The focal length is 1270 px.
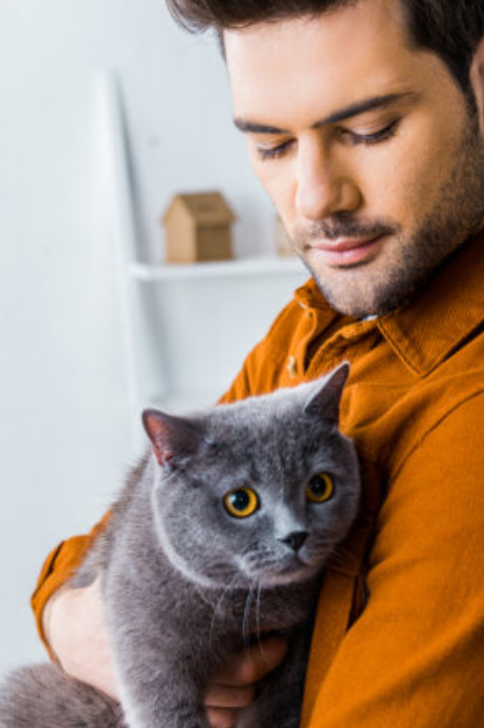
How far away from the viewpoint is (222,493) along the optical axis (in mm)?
1091

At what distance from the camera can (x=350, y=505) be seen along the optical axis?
1.04 m

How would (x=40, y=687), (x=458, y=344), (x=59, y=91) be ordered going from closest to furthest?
(x=458, y=344) < (x=40, y=687) < (x=59, y=91)

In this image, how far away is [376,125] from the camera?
3.24ft

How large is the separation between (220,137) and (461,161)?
6.45ft

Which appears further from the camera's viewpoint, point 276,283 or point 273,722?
point 276,283

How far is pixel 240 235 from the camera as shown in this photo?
298cm

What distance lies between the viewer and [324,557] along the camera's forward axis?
3.39 ft

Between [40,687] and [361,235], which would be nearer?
[361,235]

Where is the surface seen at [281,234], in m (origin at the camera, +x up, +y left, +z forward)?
(0.28, -0.09, 2.84)

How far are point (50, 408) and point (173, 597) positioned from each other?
1.89m

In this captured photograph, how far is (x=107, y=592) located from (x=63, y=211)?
1.85m

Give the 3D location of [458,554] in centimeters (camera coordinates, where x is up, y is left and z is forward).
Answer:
(-13, -14, 83)

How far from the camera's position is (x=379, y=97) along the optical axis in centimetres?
97

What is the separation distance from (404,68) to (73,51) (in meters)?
2.02

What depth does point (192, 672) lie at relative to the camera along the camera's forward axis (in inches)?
43.0

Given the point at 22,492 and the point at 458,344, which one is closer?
the point at 458,344

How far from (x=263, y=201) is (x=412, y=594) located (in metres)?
2.19

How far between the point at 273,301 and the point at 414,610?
2.20m

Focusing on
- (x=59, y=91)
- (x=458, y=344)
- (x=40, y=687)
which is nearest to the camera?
(x=458, y=344)

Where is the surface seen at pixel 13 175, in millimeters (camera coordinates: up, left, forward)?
(412, 503, 2897)

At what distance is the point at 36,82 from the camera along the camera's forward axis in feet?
9.45

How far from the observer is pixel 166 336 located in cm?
299
